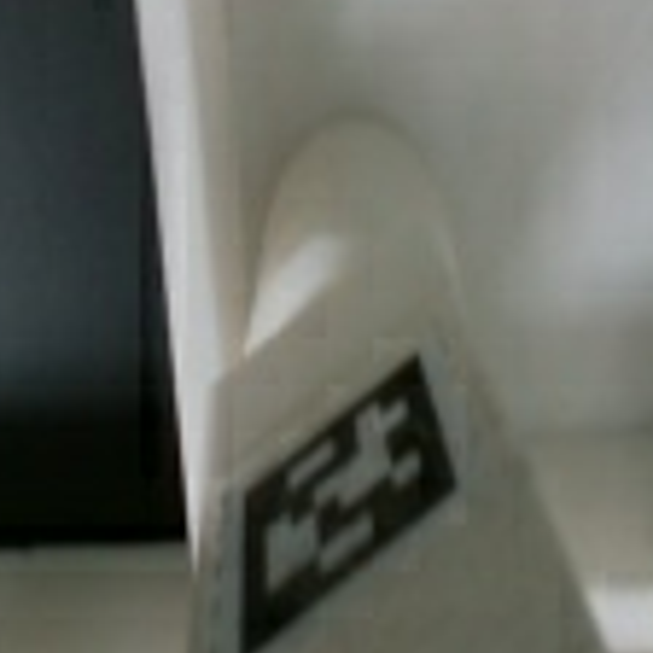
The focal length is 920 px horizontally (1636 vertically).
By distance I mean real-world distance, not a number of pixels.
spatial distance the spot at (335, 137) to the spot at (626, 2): 47 mm
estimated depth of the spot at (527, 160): 149 mm
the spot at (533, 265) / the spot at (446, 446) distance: 72 mm
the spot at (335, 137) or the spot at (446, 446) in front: the spot at (446, 446)
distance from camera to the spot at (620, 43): 143 mm
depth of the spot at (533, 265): 153 mm
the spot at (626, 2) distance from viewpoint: 141 mm
